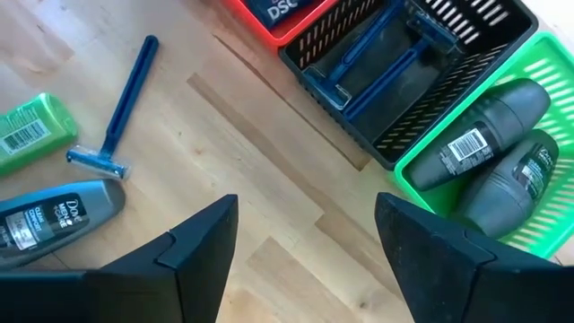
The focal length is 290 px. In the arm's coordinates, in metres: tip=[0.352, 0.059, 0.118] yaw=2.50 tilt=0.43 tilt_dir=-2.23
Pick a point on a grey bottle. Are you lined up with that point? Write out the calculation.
Grey bottle: at (54, 220)
Spot straight below the gripper: (297, 195)
Gap right in the image ≈ -0.166 m
Gap up in the image ≈ -0.017 m
Image right, in the arm's axes = (cos(yaw), sin(yaw)) = (cos(2.50), sin(2.50)) = (-0.801, 0.598)
Image up, in the arm's axes = (-sin(yaw), cos(yaw)) = (-0.598, -0.801)
Move = gap right × image right + gap up × image up = -0.166 × (-0.801, 0.598) + (-0.017) × (-0.598, -0.801) = (0.143, -0.086) m
Target = tip + move = (0.352, 0.059) + (0.143, -0.086) = (0.495, -0.027) m
Length of the move = √(0.143² + (-0.086)²) = 0.167 m
Lined up (within 0.02 m)? 0.167 ≥ 0.02, so no
